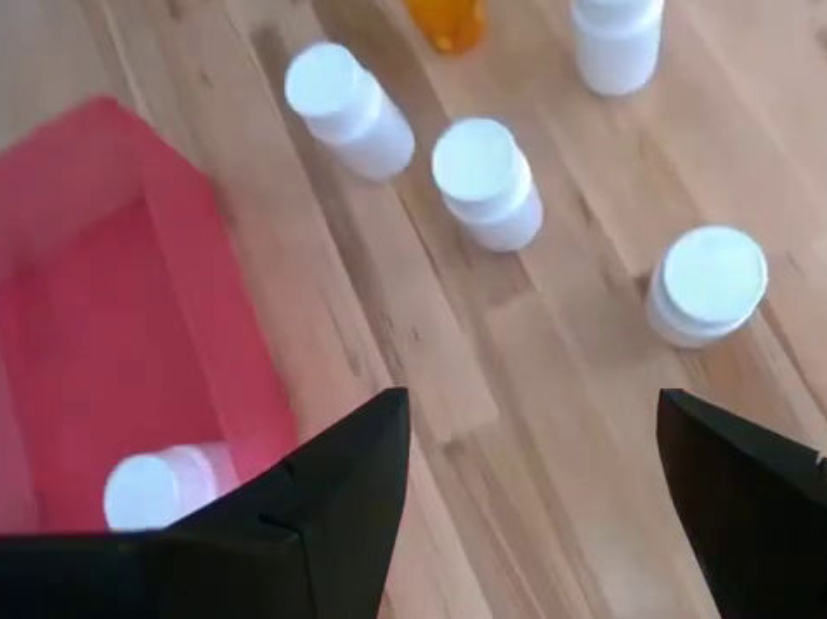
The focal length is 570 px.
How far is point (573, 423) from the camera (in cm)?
27.0
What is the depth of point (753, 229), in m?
0.267
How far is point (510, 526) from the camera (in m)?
0.269
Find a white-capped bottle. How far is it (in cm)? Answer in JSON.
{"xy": [337, 97], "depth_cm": 24.7}
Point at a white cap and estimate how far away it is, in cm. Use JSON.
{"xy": [715, 262], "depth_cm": 20.0}
